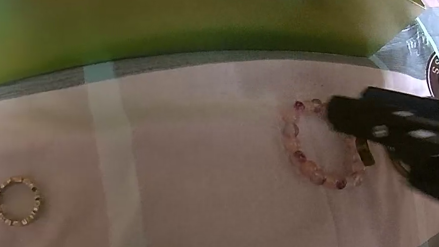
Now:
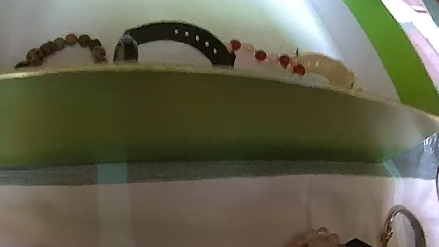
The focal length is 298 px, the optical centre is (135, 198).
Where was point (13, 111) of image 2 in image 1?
out of view
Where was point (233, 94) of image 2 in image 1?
out of view
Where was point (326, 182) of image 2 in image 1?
[313, 69]
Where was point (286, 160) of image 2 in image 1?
[268, 49]
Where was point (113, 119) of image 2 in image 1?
[92, 6]
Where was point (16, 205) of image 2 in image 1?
[9, 115]
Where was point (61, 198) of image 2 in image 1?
[52, 101]
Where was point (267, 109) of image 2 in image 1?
out of view
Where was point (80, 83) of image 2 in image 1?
out of view
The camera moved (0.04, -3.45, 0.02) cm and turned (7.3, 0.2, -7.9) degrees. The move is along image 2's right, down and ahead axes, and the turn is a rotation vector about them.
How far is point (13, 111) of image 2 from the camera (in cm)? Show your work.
Same point in image 1: out of view, so can't triangulate
Depth ≈ 9.3 cm
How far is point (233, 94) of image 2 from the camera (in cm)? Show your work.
Same point in image 1: out of view, so can't triangulate
Depth ≈ 9.3 cm
